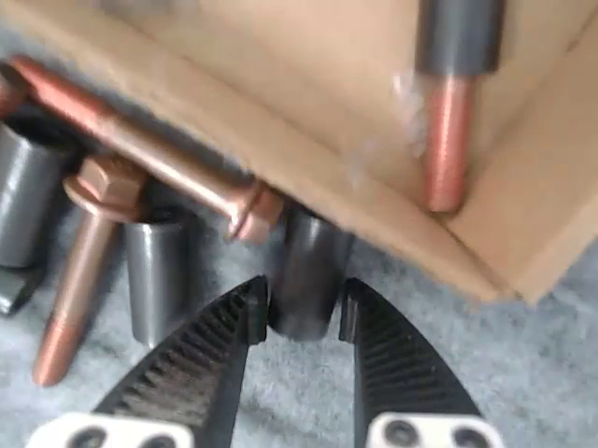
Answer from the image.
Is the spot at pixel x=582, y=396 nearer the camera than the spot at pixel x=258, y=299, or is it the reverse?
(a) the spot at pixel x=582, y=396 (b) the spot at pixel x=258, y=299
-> (b) the spot at pixel x=258, y=299
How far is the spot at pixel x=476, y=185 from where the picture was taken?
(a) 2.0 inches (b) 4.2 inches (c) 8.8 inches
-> (b) 4.2 inches
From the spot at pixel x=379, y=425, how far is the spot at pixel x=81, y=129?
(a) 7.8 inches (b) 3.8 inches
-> (b) 3.8 inches
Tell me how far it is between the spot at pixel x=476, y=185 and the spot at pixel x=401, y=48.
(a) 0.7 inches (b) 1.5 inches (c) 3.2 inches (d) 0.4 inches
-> (b) 1.5 inches
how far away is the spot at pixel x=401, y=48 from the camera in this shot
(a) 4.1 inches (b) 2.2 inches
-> (a) 4.1 inches
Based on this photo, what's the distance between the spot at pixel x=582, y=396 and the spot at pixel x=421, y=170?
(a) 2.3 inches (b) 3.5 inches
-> (b) 3.5 inches
